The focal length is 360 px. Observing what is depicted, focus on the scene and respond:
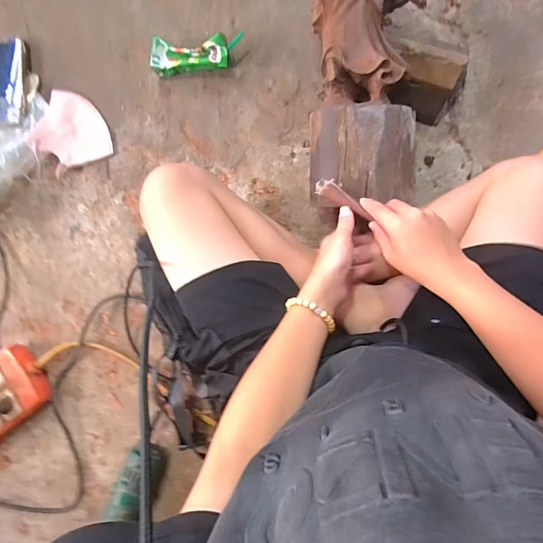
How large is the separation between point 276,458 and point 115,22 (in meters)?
0.657

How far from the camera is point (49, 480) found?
0.581 m

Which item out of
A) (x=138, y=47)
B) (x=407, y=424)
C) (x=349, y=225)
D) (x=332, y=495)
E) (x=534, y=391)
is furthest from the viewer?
(x=138, y=47)

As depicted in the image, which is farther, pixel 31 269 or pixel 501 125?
pixel 31 269

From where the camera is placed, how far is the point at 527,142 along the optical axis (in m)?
0.490

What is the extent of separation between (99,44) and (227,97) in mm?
224

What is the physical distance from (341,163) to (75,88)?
45.2cm

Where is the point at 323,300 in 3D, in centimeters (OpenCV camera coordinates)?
(5.1, 2.8, 35.8)

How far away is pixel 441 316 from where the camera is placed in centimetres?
38.7

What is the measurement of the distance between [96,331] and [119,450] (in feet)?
0.631

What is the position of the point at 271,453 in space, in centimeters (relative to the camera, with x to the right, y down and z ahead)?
(0.0, 11.0, 22.1)

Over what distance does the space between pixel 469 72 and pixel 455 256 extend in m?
0.317

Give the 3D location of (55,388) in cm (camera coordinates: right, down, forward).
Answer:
(-34.4, 18.6, 58.0)

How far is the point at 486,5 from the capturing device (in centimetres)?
49.6

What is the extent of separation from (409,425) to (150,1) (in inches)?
26.35

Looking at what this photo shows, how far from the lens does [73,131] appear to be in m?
0.573

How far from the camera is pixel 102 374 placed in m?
0.583

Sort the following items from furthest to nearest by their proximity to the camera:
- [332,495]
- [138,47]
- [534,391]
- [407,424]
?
[138,47] > [534,391] > [407,424] > [332,495]

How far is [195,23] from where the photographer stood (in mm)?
554

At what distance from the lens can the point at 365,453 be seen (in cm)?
16.9

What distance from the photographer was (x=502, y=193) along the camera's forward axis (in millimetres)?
410

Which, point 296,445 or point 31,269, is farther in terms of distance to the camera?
point 31,269

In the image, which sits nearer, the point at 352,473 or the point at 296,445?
the point at 352,473
